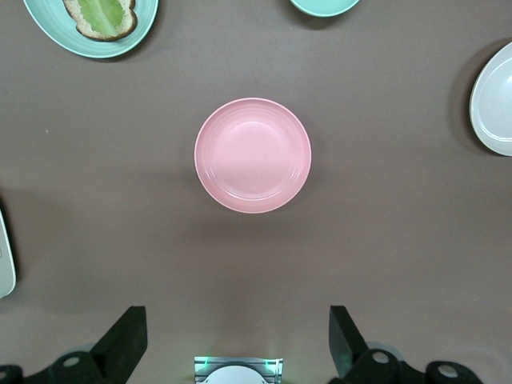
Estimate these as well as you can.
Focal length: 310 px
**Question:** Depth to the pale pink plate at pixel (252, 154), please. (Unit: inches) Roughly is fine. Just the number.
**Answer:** 22

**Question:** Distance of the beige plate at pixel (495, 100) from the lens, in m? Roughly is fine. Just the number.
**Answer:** 0.52

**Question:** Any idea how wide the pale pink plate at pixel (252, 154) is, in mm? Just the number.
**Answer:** 198

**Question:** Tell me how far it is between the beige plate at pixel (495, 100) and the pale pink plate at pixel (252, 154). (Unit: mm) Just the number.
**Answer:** 421

